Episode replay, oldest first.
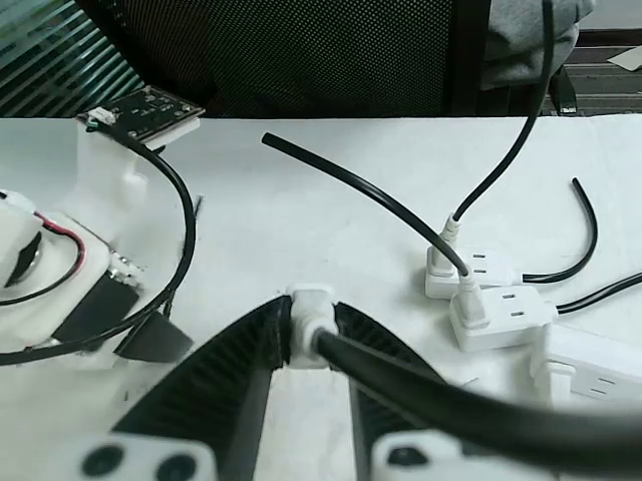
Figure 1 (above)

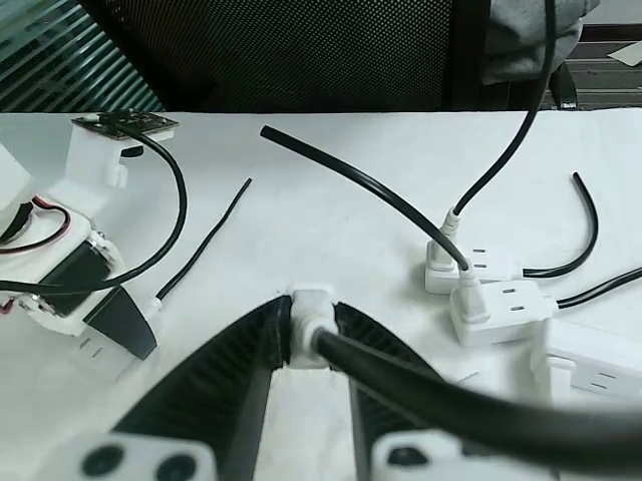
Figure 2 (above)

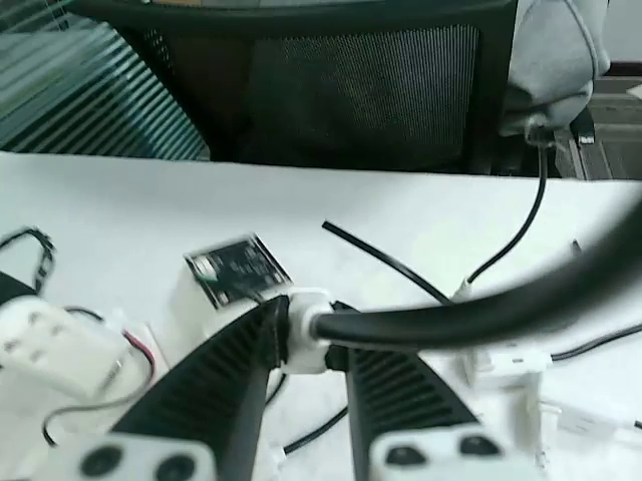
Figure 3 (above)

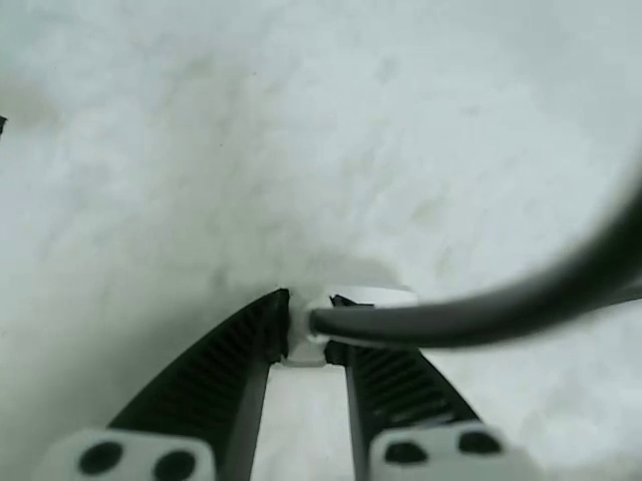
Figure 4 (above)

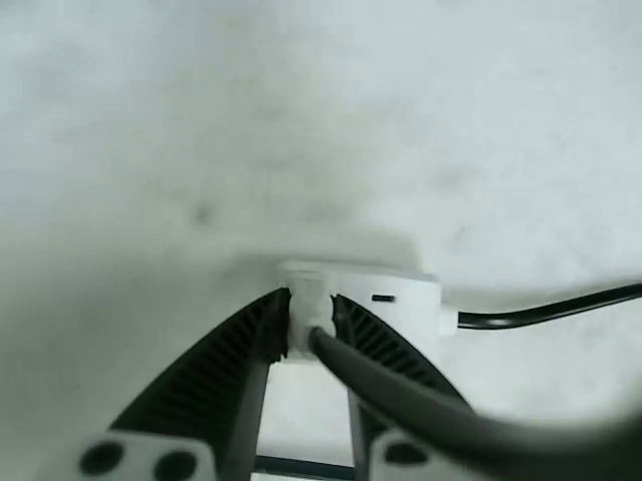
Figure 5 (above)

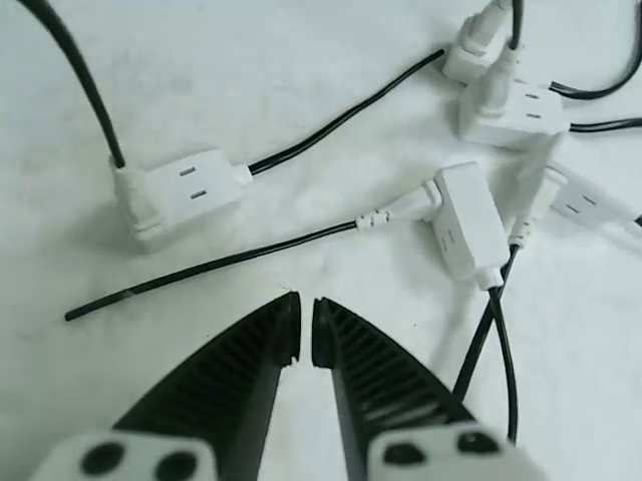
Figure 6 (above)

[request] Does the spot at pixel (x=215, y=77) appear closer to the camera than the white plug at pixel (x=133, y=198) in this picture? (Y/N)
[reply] N
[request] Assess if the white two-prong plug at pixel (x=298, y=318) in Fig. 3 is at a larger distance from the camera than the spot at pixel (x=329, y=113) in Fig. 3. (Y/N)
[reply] N
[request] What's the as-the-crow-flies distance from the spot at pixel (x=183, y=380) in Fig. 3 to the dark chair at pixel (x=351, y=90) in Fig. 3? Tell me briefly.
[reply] Looks like 479 millimeters.
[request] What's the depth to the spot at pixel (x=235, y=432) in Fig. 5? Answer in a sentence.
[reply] The camera is 84 millimeters from the spot at pixel (x=235, y=432) in Fig. 5.
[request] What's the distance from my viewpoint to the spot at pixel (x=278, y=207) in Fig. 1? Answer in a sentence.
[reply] The camera is 352 millimeters from the spot at pixel (x=278, y=207) in Fig. 1.
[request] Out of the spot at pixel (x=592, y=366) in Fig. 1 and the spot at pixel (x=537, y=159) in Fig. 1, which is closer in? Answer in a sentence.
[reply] Pretty sure it's the spot at pixel (x=592, y=366) in Fig. 1.
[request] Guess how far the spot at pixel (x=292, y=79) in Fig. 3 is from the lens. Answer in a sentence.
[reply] I'd say 541 millimeters.
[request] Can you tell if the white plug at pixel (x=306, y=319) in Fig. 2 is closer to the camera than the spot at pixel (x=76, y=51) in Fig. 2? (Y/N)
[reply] Y
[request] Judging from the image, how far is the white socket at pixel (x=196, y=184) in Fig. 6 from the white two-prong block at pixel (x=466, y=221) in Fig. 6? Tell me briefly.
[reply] Approximately 122 millimeters.
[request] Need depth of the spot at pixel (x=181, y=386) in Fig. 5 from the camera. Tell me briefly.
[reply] 96 millimeters.
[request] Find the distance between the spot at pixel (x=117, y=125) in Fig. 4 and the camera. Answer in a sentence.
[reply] I'd estimate 173 millimeters.
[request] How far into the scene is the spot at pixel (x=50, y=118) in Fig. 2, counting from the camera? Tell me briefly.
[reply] Close to 479 millimeters.
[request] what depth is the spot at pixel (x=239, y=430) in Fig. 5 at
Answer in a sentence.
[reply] The camera is 87 millimeters from the spot at pixel (x=239, y=430) in Fig. 5.
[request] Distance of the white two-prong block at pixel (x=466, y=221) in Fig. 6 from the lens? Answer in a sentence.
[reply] The white two-prong block at pixel (x=466, y=221) in Fig. 6 sits about 203 millimeters away.
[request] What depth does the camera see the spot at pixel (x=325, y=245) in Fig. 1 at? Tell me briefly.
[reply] Close to 321 millimeters.
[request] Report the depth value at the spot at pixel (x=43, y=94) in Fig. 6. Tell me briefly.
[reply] Approximately 215 millimeters.
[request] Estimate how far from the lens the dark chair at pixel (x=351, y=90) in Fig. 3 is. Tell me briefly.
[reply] About 527 millimeters from the camera.
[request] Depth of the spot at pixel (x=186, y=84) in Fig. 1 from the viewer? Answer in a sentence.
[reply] The spot at pixel (x=186, y=84) in Fig. 1 sits about 576 millimeters away.
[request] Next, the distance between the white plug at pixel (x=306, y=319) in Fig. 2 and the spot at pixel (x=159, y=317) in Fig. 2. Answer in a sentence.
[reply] I get 197 millimeters.
